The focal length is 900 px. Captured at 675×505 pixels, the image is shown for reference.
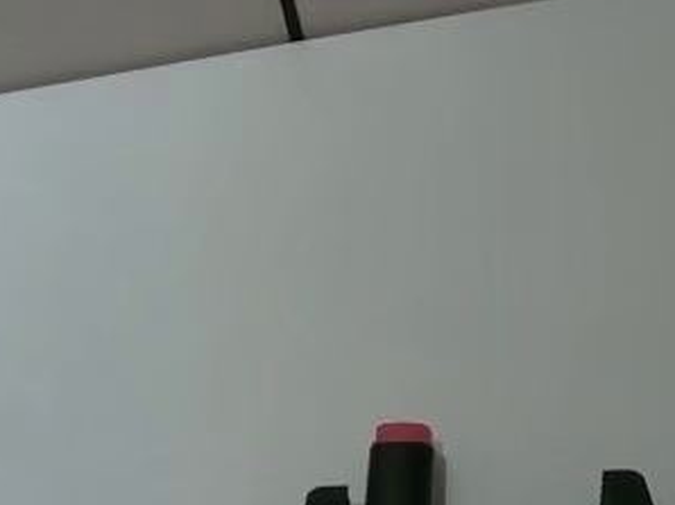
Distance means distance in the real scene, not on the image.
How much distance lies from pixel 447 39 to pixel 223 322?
0.113 metres

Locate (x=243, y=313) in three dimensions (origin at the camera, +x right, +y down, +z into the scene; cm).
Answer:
(-2.2, 1.5, 22.4)

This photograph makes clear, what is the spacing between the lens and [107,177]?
0.845ft

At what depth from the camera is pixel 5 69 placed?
304 millimetres

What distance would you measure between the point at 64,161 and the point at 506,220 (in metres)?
0.127

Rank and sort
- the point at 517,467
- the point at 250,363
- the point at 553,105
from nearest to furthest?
the point at 517,467
the point at 250,363
the point at 553,105

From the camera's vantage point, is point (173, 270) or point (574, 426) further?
point (173, 270)

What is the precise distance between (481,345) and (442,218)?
3.8 centimetres

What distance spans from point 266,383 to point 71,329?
53mm

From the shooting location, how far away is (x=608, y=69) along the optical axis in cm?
25.2

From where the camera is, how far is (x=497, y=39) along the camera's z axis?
0.267 m

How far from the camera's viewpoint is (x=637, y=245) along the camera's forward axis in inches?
8.53

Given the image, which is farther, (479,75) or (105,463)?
(479,75)

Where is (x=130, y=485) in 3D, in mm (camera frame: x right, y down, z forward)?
(-45, 52, 204)

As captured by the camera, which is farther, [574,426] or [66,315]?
[66,315]

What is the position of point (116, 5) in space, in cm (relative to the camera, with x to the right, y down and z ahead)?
(-6.7, -7.6, 28.4)

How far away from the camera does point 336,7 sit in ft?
0.949

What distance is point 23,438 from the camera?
0.215 m

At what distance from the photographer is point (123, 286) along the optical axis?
23.4cm

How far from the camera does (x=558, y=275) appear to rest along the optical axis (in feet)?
0.709

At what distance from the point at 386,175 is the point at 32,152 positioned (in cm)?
10.3

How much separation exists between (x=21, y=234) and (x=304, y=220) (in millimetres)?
76

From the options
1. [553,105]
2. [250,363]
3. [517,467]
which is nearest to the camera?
[517,467]
